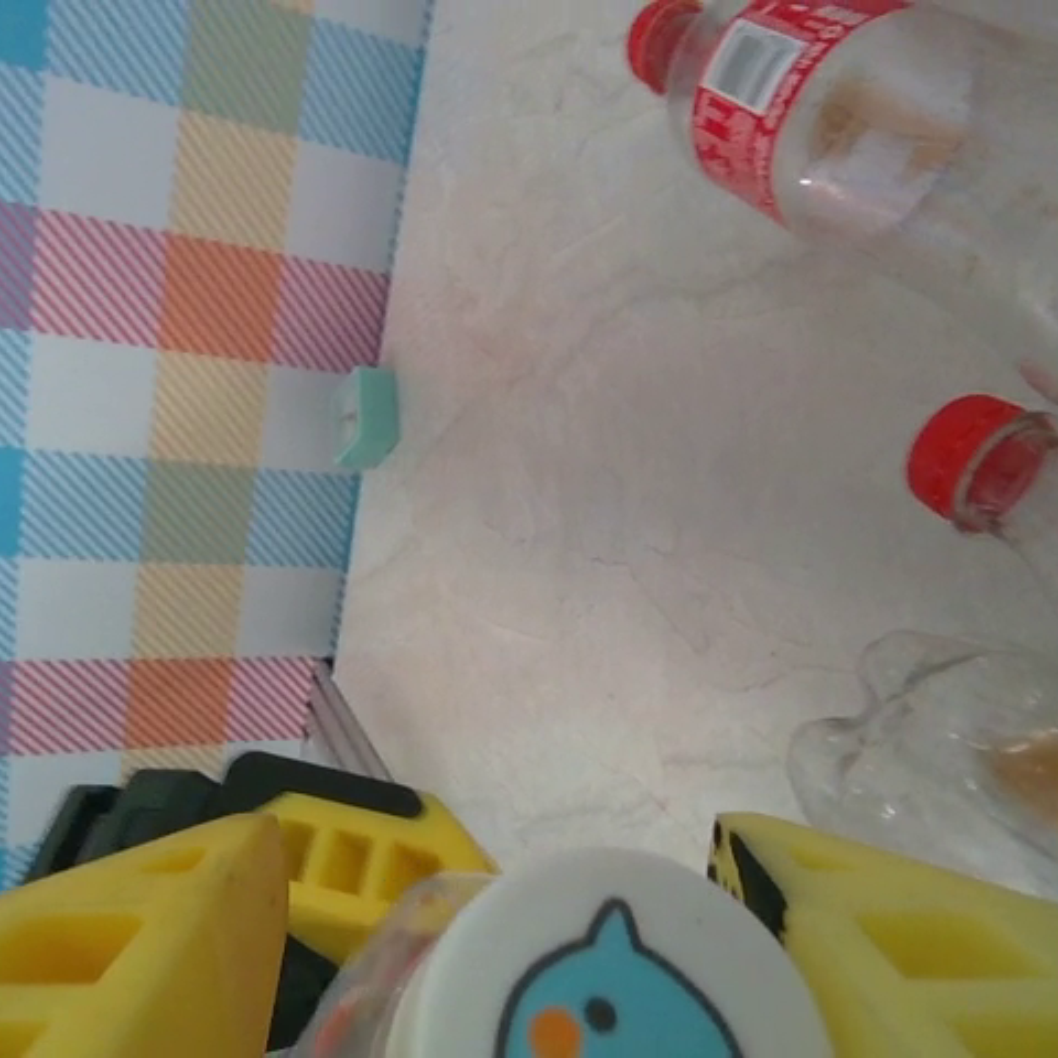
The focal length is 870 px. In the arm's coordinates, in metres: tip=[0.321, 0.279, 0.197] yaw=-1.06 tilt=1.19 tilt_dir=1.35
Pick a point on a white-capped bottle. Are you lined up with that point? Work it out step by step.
White-capped bottle: at (613, 981)
Spot straight below the gripper: right of the image
Error right in the image ≈ 0.034 m, after correcting for the viewing angle (in raw pixels, the point is left of the landing spot)
Error up in the image ≈ -0.003 m
Image right, in the arm's axes = (cos(yaw), sin(yaw)) = (cos(-1.06), sin(-1.06)) = (0.489, -0.872)
Image up, in the arm's axes = (-sin(yaw), cos(yaw)) = (0.872, 0.489)
Move = error right × image right + error up × image up = 0.034 × (0.489, -0.872) + (-0.003) × (0.872, 0.489) = (0.014, -0.031) m
Target = tip + move = (0.321, 0.279) + (0.014, -0.031) = (0.335, 0.248) m
Length of the move = √(0.014² + (-0.031)²) = 0.034 m
Lined up (within 0.02 m)? 0.034 ≥ 0.02, so no
